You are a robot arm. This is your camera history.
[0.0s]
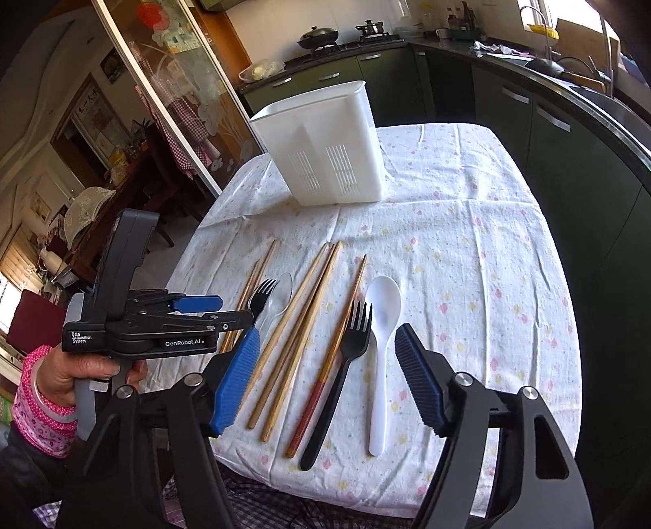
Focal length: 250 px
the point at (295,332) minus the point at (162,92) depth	-55 centimeters
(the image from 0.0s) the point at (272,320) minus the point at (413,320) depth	5 centimeters
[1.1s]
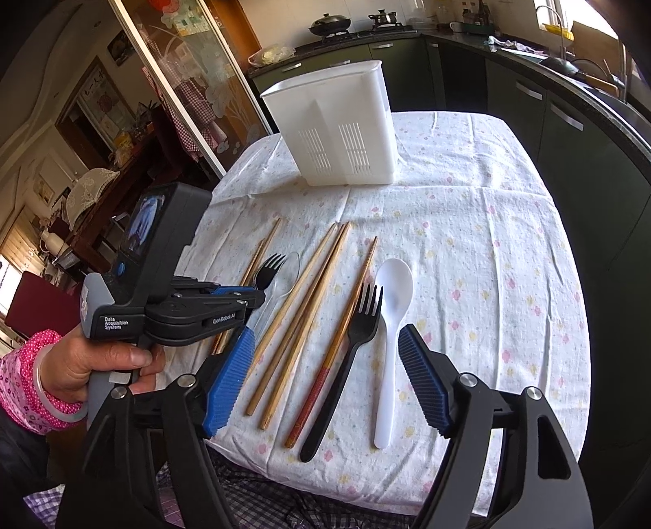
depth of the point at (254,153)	52 centimeters
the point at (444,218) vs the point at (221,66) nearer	The point at (444,218)
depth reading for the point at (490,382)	15 centimeters
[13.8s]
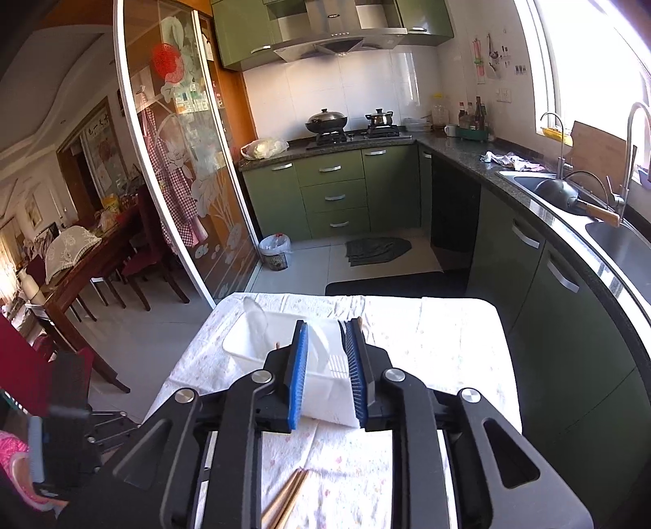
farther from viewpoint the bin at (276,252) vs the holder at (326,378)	The bin
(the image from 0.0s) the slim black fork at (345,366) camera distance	21 centimeters
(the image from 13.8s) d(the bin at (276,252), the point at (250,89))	151 centimeters
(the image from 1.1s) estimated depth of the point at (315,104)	24 centimeters
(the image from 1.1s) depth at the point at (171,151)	140 centimeters
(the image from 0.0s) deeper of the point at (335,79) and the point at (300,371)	The point at (335,79)
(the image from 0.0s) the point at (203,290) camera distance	35 centimeters
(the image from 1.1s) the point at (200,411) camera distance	7 centimeters
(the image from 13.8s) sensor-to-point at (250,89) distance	174 centimeters
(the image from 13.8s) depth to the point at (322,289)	164 centimeters
